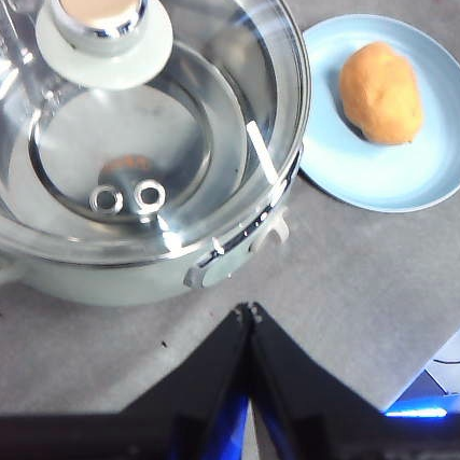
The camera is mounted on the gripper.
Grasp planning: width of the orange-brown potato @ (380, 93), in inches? 2.5 in
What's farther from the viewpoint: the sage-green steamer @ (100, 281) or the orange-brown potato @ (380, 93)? the orange-brown potato
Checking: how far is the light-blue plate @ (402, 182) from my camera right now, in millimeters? 451 mm
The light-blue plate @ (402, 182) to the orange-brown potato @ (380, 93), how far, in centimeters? 8.6 cm
